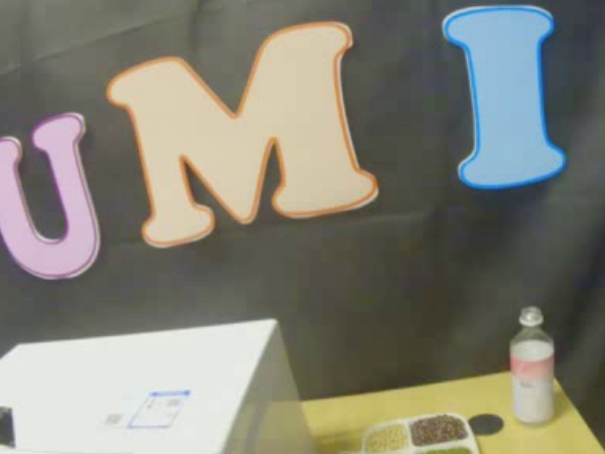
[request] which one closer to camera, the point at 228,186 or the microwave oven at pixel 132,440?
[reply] The microwave oven at pixel 132,440
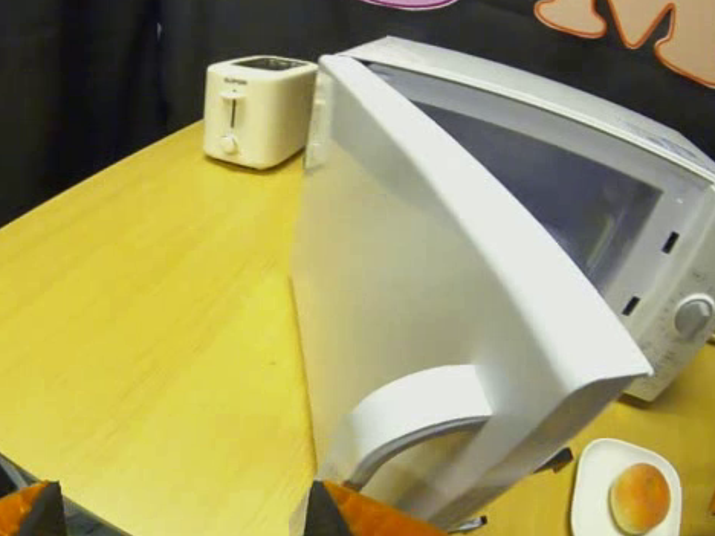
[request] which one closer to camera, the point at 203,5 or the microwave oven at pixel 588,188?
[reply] The microwave oven at pixel 588,188
